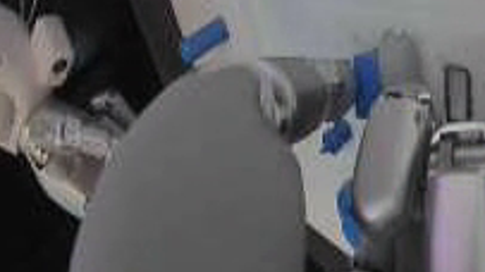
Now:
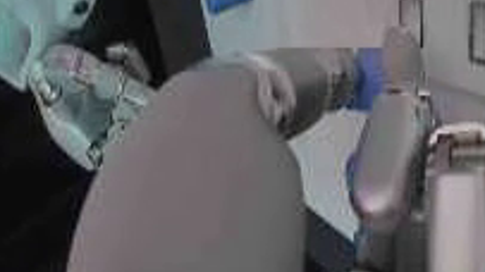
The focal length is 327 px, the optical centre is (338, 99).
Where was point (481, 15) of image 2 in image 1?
[457, 81]
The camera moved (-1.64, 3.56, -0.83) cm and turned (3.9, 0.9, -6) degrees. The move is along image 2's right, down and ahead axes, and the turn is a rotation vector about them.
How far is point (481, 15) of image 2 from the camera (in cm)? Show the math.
In image 1: (457, 81)
Lens distortion: too large to triangulate
Estimated depth ≈ 13.2 cm
